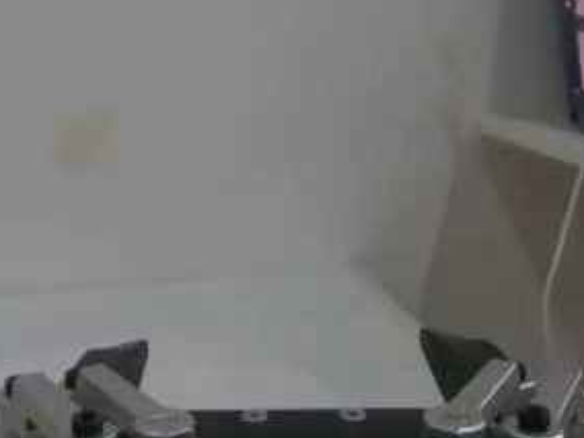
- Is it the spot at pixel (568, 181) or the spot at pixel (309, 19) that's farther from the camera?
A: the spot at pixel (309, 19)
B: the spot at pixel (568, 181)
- B
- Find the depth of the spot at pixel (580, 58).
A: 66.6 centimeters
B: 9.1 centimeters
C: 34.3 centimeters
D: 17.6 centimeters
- A
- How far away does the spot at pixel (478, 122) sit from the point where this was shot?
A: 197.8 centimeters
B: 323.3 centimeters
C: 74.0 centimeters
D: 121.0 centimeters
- C
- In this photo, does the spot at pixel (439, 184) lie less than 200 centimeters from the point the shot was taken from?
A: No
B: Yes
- B
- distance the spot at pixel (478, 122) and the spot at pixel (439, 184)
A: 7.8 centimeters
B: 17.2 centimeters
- A
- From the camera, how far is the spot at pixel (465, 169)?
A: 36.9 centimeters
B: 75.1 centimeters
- B
